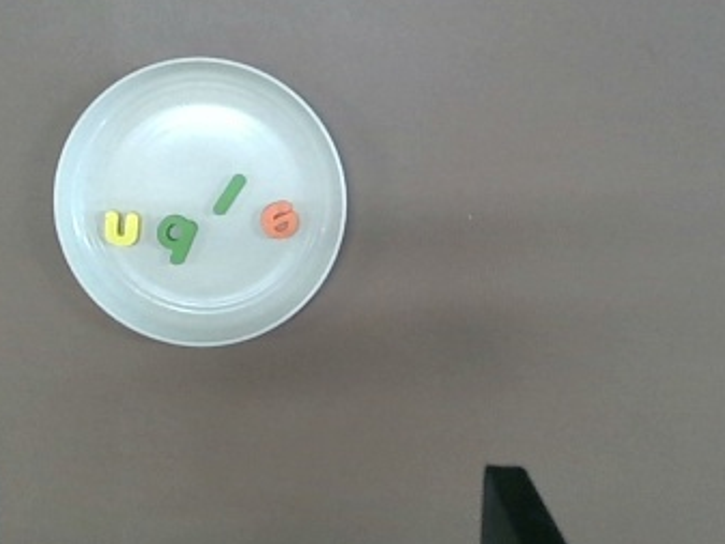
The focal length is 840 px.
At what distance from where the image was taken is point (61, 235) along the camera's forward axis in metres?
0.55

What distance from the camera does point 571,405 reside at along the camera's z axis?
0.63 m

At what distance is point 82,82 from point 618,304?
41.2 cm

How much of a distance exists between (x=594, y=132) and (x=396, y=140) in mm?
139

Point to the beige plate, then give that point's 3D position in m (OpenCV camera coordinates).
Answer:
(196, 110), at (-0.114, -0.111, 0.562)

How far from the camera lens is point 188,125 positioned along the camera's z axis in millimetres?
564

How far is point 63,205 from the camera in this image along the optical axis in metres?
0.55

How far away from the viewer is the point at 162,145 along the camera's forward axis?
1.855ft

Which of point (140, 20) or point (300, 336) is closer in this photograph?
point (140, 20)

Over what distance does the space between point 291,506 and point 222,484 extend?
5.4cm

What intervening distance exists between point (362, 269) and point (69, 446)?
0.25 metres

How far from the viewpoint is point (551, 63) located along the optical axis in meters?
0.58

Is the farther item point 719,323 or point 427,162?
point 719,323

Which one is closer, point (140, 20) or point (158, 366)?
point (140, 20)

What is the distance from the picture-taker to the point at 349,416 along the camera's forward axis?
0.62 metres

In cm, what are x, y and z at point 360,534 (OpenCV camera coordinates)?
(-0.3, 19.4, 64.5)

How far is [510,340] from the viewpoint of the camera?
62.0cm

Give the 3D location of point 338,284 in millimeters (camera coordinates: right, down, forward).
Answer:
(-18, 8, 602)
